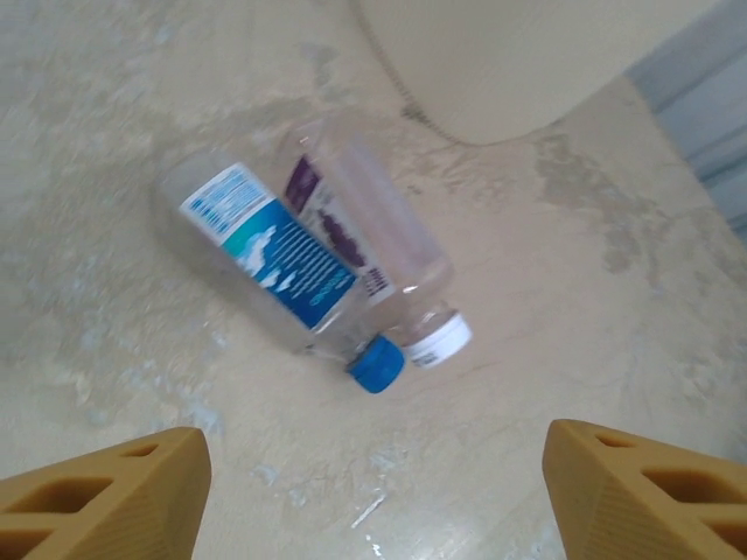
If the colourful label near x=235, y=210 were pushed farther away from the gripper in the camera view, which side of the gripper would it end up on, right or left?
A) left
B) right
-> A) left
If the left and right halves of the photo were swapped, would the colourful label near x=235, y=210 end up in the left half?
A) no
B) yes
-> A) no
